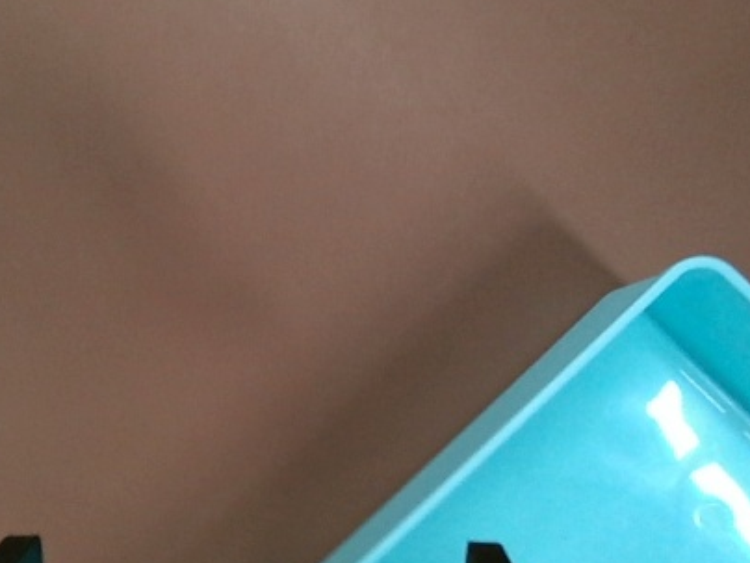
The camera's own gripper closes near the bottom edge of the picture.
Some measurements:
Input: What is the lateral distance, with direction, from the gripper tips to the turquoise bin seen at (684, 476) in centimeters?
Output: Laterally, the turquoise bin seen at (684, 476) lies away from the gripper tips by 19.7 cm right.
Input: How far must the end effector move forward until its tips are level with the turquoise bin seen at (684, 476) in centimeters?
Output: Moving straight along its axis, the tool tip reaches the level of the turquoise bin seen at (684, 476) after 18.0 cm.
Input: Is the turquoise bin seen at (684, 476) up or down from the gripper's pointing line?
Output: For pointing at the turquoise bin seen at (684, 476), the required vertical shift in the gripper frame is down.
